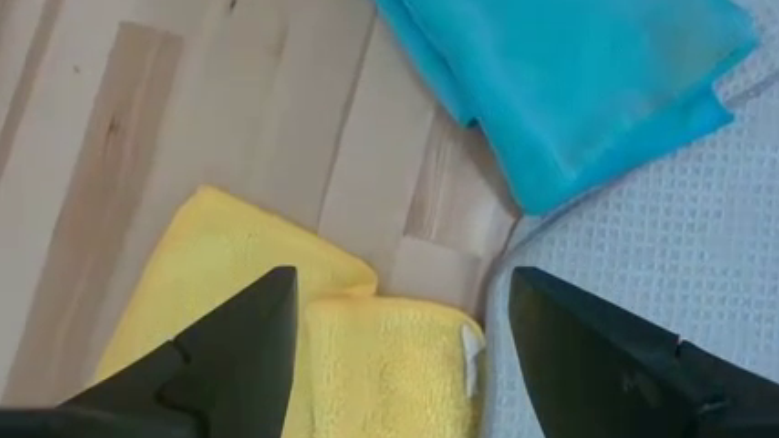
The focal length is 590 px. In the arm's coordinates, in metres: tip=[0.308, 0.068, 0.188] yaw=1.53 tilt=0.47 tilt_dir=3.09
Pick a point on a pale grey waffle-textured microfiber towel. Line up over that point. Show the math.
Pale grey waffle-textured microfiber towel: at (754, 243)
Going straight down, the gripper lands at: (367, 262)
Error right in the picture ≈ 0.205 m
Error up in the picture ≈ 0.010 m
Picture right, in the arm's axes = (cos(yaw), sin(yaw)) = (cos(1.53), sin(1.53)) = (0.041, 0.999)
Picture up, in the arm's axes = (-sin(yaw), cos(yaw)) = (-0.999, 0.041)
Move = error right × picture right + error up × picture up = 0.205 × (0.041, 0.999) + 0.010 × (-0.999, 0.041) = (-0.002, 0.205) m
Goal = tip + move = (0.308, 0.068) + (-0.002, 0.205) = (0.306, 0.273) m
Length of the move = √((-0.002)² + 0.205²) = 0.205 m
Lined up already (within 0.02 m)? 0.205 ≥ 0.02, so no
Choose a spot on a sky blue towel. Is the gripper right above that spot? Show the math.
Sky blue towel: at (571, 28)
Going straight down, the gripper lands at: (367, 262)
Error right in the picture ≈ 0.106 m
Error up in the picture ≈ 0.121 m
Picture right, in the arm's axes = (cos(yaw), sin(yaw)) = (cos(1.53), sin(1.53)) = (0.041, 0.999)
Picture up, in the arm's axes = (-sin(yaw), cos(yaw)) = (-0.999, 0.041)
Move = error right × picture right + error up × picture up = 0.106 × (0.041, 0.999) + 0.121 × (-0.999, 0.041) = (-0.117, 0.111) m
Goal = tip + move = (0.308, 0.068) + (-0.117, 0.111) = (0.191, 0.179) m
Length of the move = √((-0.117)² + 0.111²) = 0.161 m
Lined up (within 0.02 m)? 0.161 ≥ 0.02, so no
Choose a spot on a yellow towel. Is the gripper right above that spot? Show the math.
Yellow towel: at (393, 356)
Going straight down, the gripper lands at: (367, 262)
Error right in the picture ≈ 0.013 m
Error up in the picture ≈ -0.047 m
Picture right, in the arm's axes = (cos(yaw), sin(yaw)) = (cos(1.53), sin(1.53)) = (0.041, 0.999)
Picture up, in the arm's axes = (-sin(yaw), cos(yaw)) = (-0.999, 0.041)
Move = error right × picture right + error up × picture up = 0.013 × (0.041, 0.999) + (-0.047) × (-0.999, 0.041) = (0.047, 0.011) m
Goal = tip + move = (0.308, 0.068) + (0.047, 0.011) = (0.355, 0.079) m
Length of the move = √(0.047² + 0.011²) = 0.048 m
Lined up (within 0.02 m)? 0.048 ≥ 0.02, so no
